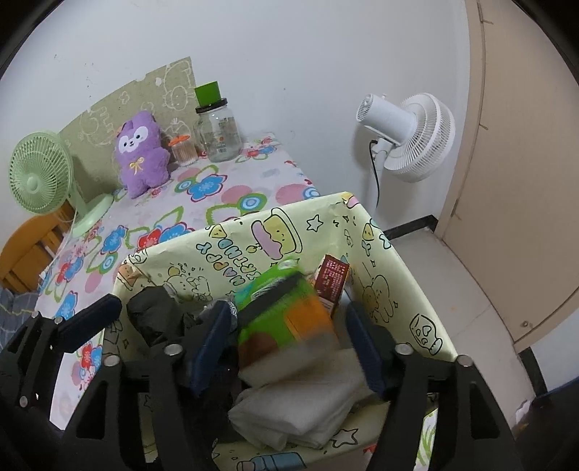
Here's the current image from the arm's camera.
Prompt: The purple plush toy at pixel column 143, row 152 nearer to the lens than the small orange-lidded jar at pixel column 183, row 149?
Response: yes

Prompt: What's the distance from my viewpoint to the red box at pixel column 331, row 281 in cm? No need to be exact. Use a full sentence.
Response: The z-distance from the camera to the red box at pixel column 331, row 281 is 16 cm.

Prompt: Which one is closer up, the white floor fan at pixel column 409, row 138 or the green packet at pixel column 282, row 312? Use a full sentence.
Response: Between the white floor fan at pixel column 409, row 138 and the green packet at pixel column 282, row 312, the lens is nearest to the green packet.

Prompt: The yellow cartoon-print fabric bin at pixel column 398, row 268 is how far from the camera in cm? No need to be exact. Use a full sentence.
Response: The depth at the yellow cartoon-print fabric bin at pixel column 398, row 268 is 11 cm.

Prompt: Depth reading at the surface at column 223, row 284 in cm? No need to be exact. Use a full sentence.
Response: Along the camera's viewing axis, the surface at column 223, row 284 is 19 cm out.

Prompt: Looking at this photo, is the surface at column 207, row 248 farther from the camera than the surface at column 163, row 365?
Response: yes

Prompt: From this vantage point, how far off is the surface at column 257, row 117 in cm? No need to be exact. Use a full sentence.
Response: The image puts the surface at column 257, row 117 at a depth of 54 cm.

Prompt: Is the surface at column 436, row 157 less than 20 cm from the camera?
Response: no

